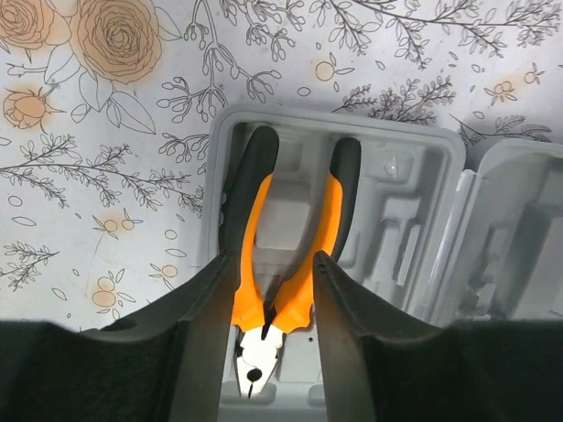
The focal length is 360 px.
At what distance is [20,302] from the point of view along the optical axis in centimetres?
19.9

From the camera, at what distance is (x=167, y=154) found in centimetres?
17.9

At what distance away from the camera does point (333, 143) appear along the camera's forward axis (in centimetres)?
18.3

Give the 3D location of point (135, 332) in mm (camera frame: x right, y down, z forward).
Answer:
(-28, 23, 67)

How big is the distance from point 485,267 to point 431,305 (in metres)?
0.039

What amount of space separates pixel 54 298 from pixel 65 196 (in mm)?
63

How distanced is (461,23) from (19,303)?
277 millimetres

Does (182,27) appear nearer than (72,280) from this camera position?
Yes

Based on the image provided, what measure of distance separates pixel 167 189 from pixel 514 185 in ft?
0.633

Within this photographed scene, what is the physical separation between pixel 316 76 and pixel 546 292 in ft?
0.627

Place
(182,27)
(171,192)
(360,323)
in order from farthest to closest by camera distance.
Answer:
(171,192)
(182,27)
(360,323)

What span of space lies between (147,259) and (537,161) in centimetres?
22.5

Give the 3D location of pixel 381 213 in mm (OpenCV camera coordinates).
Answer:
(55, 2, 198)

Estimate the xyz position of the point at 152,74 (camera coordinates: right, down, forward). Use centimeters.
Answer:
(-6.0, -6.4, 16.6)

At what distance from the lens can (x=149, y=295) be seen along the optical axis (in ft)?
0.673

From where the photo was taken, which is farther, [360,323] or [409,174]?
[409,174]

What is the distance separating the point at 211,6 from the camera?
159 millimetres

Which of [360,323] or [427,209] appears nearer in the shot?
[360,323]

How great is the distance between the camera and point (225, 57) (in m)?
0.166

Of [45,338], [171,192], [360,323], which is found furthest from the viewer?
[171,192]

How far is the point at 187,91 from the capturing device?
170 mm

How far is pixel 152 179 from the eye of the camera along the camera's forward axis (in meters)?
0.183

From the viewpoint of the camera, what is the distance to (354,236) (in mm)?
204
